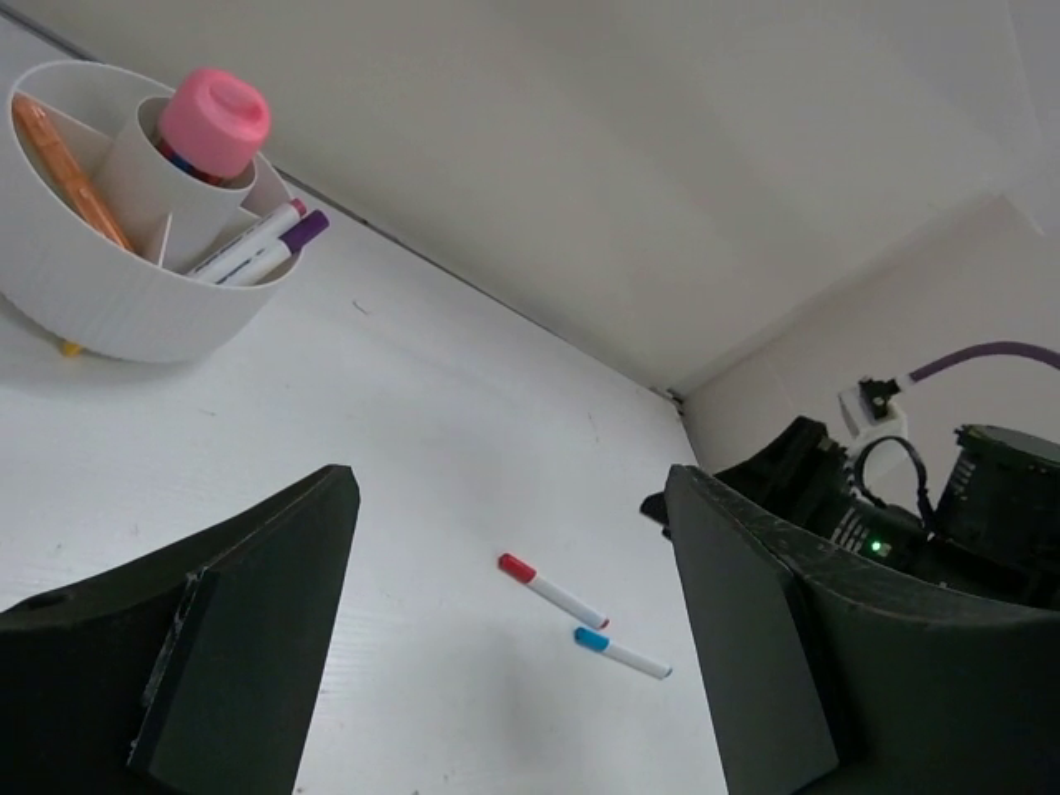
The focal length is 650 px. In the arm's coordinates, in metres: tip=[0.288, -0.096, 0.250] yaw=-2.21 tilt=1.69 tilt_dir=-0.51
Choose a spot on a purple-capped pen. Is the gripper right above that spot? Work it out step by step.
Purple-capped pen: at (295, 239)
Where the gripper would land: (102, 766)
Offset right in the picture ~ -0.052 m (measured parallel to the ground, though from here the point appears right of the landing spot)
Offset up in the picture ~ 0.251 m
Picture right, in the arm's axes = (cos(yaw), sin(yaw)) = (cos(-2.21), sin(-2.21)) = (-0.597, -0.803)
Picture up, in the arm's axes = (-sin(yaw), cos(yaw)) = (0.803, -0.597)
Move = offset right * picture right + offset up * picture up = -0.052 * (-0.597, -0.803) + 0.251 * (0.803, -0.597) = (0.233, -0.108) m
Target = tip + move = (0.288, -0.096) + (0.233, -0.108) = (0.521, -0.204) m
Distance to move = sqrt(0.233**2 + (-0.108)**2) = 0.257 m
Lined up (within 0.02 m)? 0.257 >= 0.02, so no
